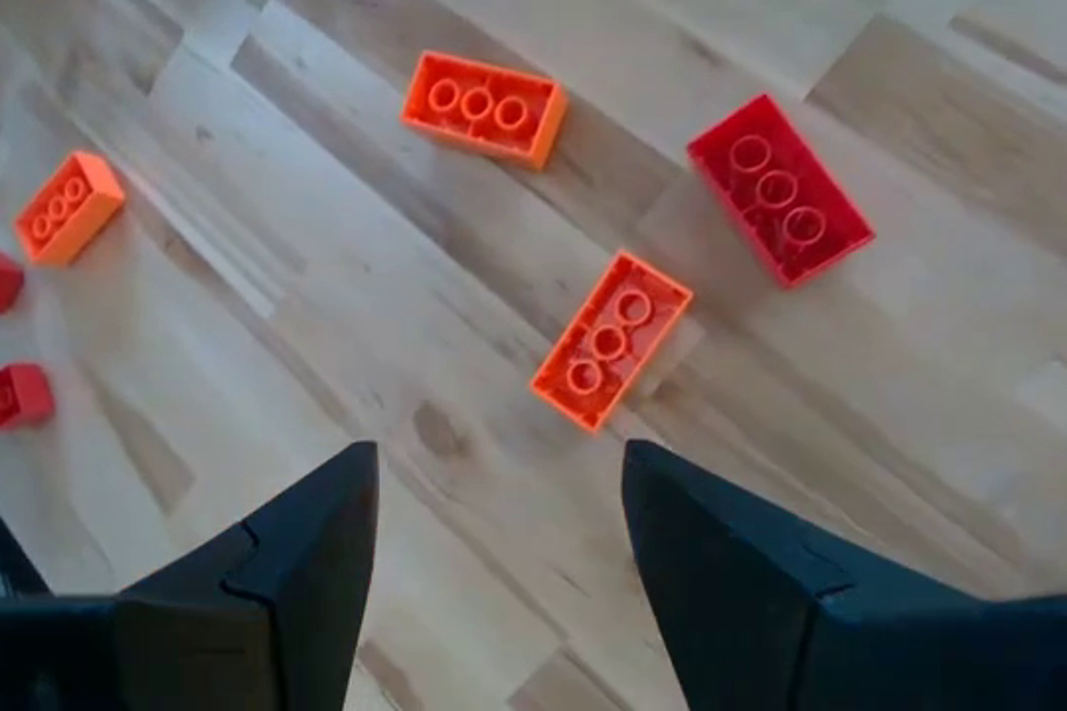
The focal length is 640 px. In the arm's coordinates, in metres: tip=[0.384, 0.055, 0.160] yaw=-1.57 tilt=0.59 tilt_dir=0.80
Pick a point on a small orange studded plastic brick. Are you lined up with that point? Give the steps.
Small orange studded plastic brick: at (625, 322)
Going straight down, the gripper lands at: (651, 416)
Error right in the image: about -0.006 m
Error up in the image: about 0.037 m
Image right, in the arm's axes = (cos(yaw), sin(yaw)) = (cos(-1.57), sin(-1.57)) = (0.001, -1.000)
Image up, in the arm's axes = (-sin(yaw), cos(yaw)) = (1.000, 0.001)
Move = error right * image right + error up * image up = -0.006 * (0.001, -1.000) + 0.037 * (1.000, 0.001) = (0.037, 0.006) m
Goal = tip + move = (0.384, 0.055) + (0.037, 0.006) = (0.421, 0.061) m
Length of the move = sqrt(0.037^2 + 0.006^2) = 0.037 m
Lined up (within 0.02 m)? 0.037 >= 0.02, so no
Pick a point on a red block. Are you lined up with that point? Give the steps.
Red block: at (801, 224)
Going straight down, the gripper lands at: (651, 416)
Error right in the image: about 0.054 m
Error up in the image: about 0.070 m
Image right, in the arm's axes = (cos(yaw), sin(yaw)) = (cos(-1.57), sin(-1.57)) = (0.001, -1.000)
Image up, in the arm's axes = (-sin(yaw), cos(yaw)) = (1.000, 0.001)
Move = error right * image right + error up * image up = 0.054 * (0.001, -1.000) + 0.070 * (1.000, 0.001) = (0.070, -0.054) m
Goal = tip + move = (0.384, 0.055) + (0.070, -0.054) = (0.454, 0.001) m
Length of the move = sqrt(0.070^2 + (-0.054)^2) = 0.088 m
Lined up (within 0.02 m)? 0.088 >= 0.02, so no
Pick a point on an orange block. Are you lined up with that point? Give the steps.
Orange block: at (489, 107)
Going straight down, the gripper lands at: (651, 416)
Error right in the image: about -0.060 m
Error up in the image: about 0.128 m
Image right, in the arm's axes = (cos(yaw), sin(yaw)) = (cos(-1.57), sin(-1.57)) = (0.001, -1.000)
Image up, in the arm's axes = (-sin(yaw), cos(yaw)) = (1.000, 0.001)
Move = error right * image right + error up * image up = -0.060 * (0.001, -1.000) + 0.128 * (1.000, 0.001) = (0.128, 0.060) m
Goal = tip + move = (0.384, 0.055) + (0.128, 0.060) = (0.512, 0.115) m
Length of the move = sqrt(0.128^2 + 0.060^2) = 0.141 m
Lined up (within 0.02 m)? 0.141 >= 0.02, so no
